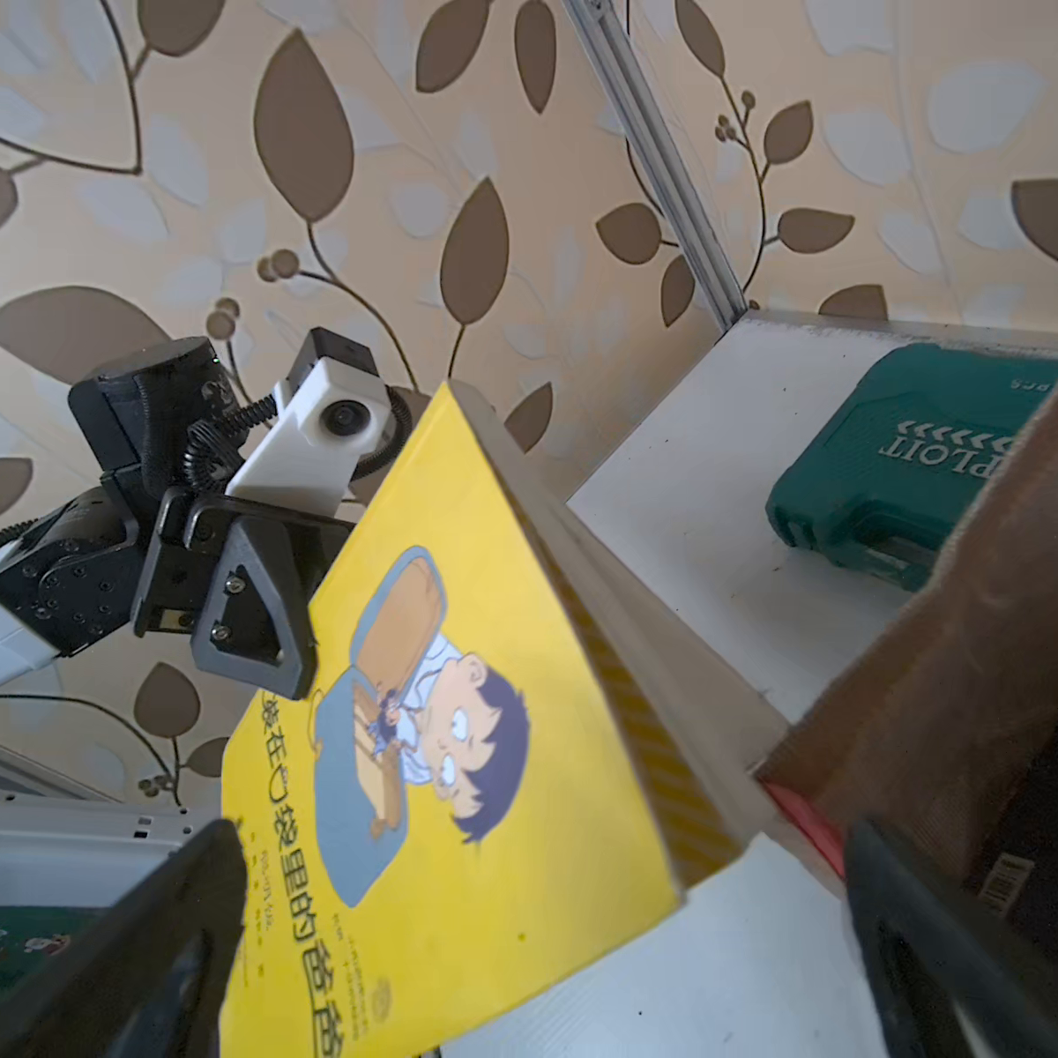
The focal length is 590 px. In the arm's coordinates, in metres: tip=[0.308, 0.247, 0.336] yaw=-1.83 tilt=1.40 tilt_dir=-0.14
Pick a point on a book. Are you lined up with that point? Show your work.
Book: pixel (485, 806)
Going straight down, the gripper lands at: (632, 925)
Offset right in the image ≈ -0.036 m
Offset up in the image ≈ 0.030 m
Image right, in the arm's axes = (cos(yaw), sin(yaw)) = (cos(-1.83), sin(-1.83)) = (-0.256, -0.967)
Image up, in the arm's axes = (-sin(yaw), cos(yaw)) = (0.967, -0.256)
Move = offset right · image right + offset up · image up = -0.036 · (-0.256, -0.967) + 0.030 · (0.967, -0.256) = (0.038, 0.027) m
New position = tip + move = (0.308, 0.247) + (0.038, 0.027) = (0.346, 0.274) m
Distance to move = √(0.038² + 0.027²) = 0.047 m
Lined up (within 0.02 m)? 0.047 ≥ 0.02, so no
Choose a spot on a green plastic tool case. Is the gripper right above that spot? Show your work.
Green plastic tool case: pixel (873, 497)
Going straight down, the gripper lands at: (632, 925)
Offset right in the image ≈ 0.110 m
Offset up in the image ≈ 0.308 m
Image right, in the arm's axes = (cos(yaw), sin(yaw)) = (cos(-1.83), sin(-1.83)) = (-0.256, -0.967)
Image up, in the arm's axes = (-sin(yaw), cos(yaw)) = (0.967, -0.256)
Move = offset right · image right + offset up · image up = 0.110 · (-0.256, -0.967) + 0.308 · (0.967, -0.256) = (0.270, -0.185) m
New position = tip + move = (0.308, 0.247) + (0.270, -0.185) = (0.578, 0.062) m
Distance to move = √(0.270² + (-0.185)²) = 0.327 m
Lined up (within 0.02 m)? 0.327 ≥ 0.02, so no
